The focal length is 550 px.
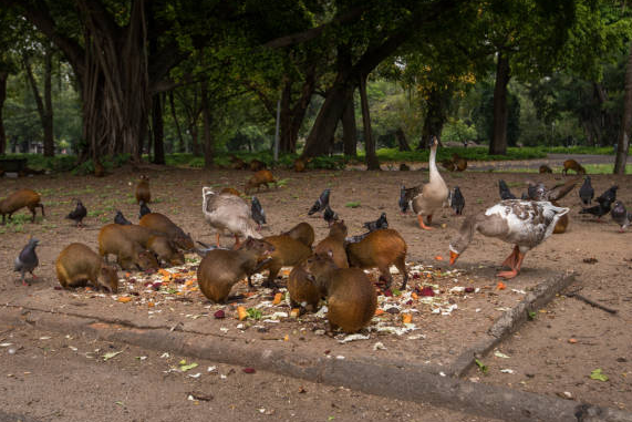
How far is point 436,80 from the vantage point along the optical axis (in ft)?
94.2

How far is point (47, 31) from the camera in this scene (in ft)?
65.2

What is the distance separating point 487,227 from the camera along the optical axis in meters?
6.12

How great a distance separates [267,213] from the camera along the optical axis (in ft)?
38.7

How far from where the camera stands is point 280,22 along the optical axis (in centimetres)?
1943

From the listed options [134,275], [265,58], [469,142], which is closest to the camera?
[134,275]

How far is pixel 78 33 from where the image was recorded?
82.3 feet

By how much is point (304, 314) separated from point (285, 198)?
27.9 feet

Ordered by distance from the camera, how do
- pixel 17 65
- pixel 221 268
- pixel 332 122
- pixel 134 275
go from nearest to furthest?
pixel 221 268 < pixel 134 275 < pixel 332 122 < pixel 17 65

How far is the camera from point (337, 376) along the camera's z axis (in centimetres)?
396

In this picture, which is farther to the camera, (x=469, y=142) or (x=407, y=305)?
(x=469, y=142)

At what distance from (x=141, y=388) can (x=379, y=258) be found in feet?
8.85

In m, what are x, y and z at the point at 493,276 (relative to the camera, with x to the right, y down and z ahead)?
(2.07, 0.76, 6.47)

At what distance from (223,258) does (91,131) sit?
16.8 metres

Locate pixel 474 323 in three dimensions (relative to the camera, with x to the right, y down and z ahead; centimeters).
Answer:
(139, 99, 485)

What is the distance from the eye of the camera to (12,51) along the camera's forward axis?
33.0 m

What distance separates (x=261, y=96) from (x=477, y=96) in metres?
20.8

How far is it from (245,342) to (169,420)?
1017 millimetres

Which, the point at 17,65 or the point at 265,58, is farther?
the point at 17,65

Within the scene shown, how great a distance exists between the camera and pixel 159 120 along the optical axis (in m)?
26.5

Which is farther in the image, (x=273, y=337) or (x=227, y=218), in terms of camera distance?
(x=227, y=218)

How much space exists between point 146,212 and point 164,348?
555cm

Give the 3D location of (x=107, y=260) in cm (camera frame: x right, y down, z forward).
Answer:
(-278, 67, 734)
